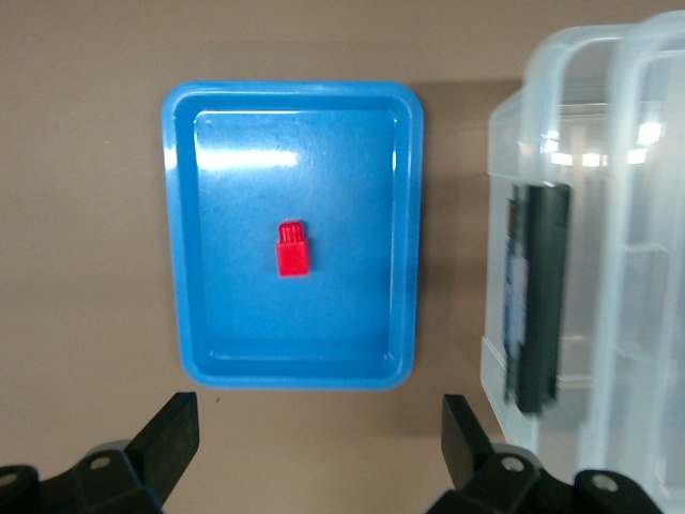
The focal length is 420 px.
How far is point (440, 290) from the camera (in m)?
0.48
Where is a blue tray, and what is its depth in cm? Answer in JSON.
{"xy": [262, 154], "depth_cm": 44.7}
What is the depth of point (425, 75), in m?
0.43
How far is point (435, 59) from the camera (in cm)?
42.7
